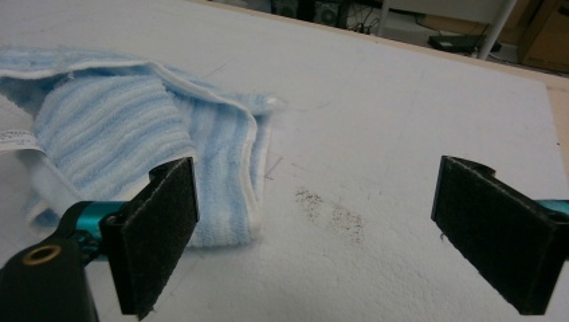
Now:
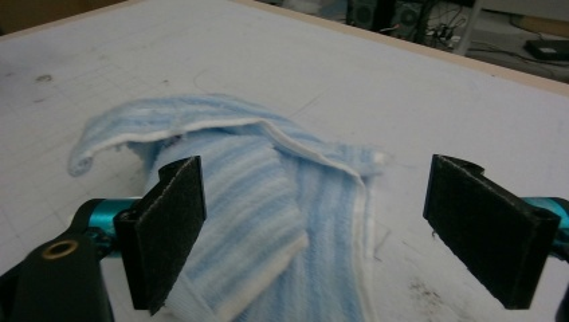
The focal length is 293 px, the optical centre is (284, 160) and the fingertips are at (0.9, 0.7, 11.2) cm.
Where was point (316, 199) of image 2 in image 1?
[212, 134]
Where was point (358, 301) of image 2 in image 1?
[243, 200]
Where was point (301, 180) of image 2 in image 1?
[196, 118]
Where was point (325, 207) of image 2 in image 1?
[220, 140]
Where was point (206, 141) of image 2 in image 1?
[94, 80]
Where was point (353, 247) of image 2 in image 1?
[242, 163]
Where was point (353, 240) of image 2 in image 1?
[242, 159]
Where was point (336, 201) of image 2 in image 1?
[230, 135]
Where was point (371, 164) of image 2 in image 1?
[263, 105]
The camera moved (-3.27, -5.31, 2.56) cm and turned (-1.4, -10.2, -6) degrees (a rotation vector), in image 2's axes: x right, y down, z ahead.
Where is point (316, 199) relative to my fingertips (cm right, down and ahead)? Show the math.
In image 1: (212, 134)
Lens distortion: small
With the camera's turn undone = (212, 134) rotated by (1.4, 10.2, 6) degrees = (269, 123)
Disparity in y = 123 - 199 = -76 px
Pixels from centre = 123 - 160 = -37 px
Depth = (focal length · move down - pixels from centre · move ahead) / disparity = (293 · (-5.31) - (-37) · 2.56) / (-76) = (-1555.83 - (-94.72)) / (-76) = -1461.11 / (-76) = 19.2 cm
Right of the camera = (x - centre x) · depth / focal length = (316 - 284) · 19.2 / 293 = 2.1 cm
Down from the camera = (y - centre y) · depth / focal length = (199 - 160) · 19.2 / 293 = 2.6 cm
Offset = (right, down, depth) - fingertips = (2.1, 2.6, 19.2) - (0.9, 0.7, 11.2) = (1.2, 1.9, 8.0) cm
Between the fingers? no
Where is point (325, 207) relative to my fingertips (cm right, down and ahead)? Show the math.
In image 1: (220, 140)
Lens distortion: small
With the camera's turn undone = (220, 140) rotated by (1.4, 10.2, 6) degrees = (276, 130)
Disparity in y = 130 - 207 = -77 px
Pixels from centre = 130 - 160 = -30 px
Depth = (focal length · move down - pixels from centre · move ahead) / disparity = (293 · (-5.31) - (-30) · 2.56) / (-77) = (-1555.83 - (-76.8)) / (-77) = -1479.03 / (-77) = 19.2 cm
Right of the camera = (x - centre x) · depth / focal length = (325 - 284) · 19.2 / 293 = 2.7 cm
Down from the camera = (y - centre y) · depth / focal length = (207 - 160) · 19.2 / 293 = 3.1 cm
Offset = (right, down, depth) - fingertips = (2.7, 3.1, 19.2) - (0.9, 0.7, 11.2) = (1.8, 2.4, 8.0) cm
Between the fingers? no
